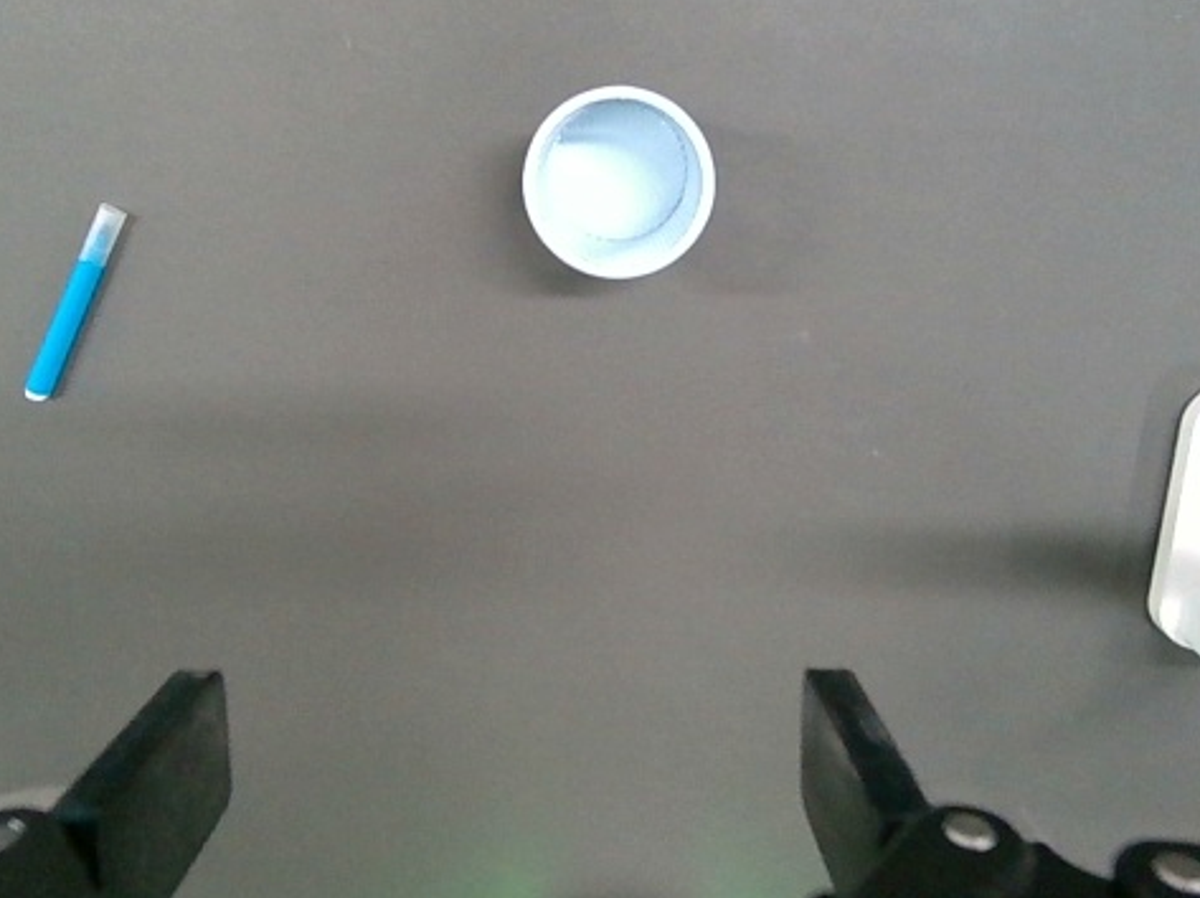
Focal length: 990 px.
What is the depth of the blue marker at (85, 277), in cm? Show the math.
Physical size ~ 13.0 cm
Edges: (35, 399), (114, 209)
Size in pixels = sqrt((114 - 35)**2 + (399 - 209)**2) = 206 px
Depth = focal length * physical size / size in pixels = 990 * 13.0 / 206 = 62.5 cm
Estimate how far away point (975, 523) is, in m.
0.603
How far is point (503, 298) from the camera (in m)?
0.581
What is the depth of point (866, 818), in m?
0.115
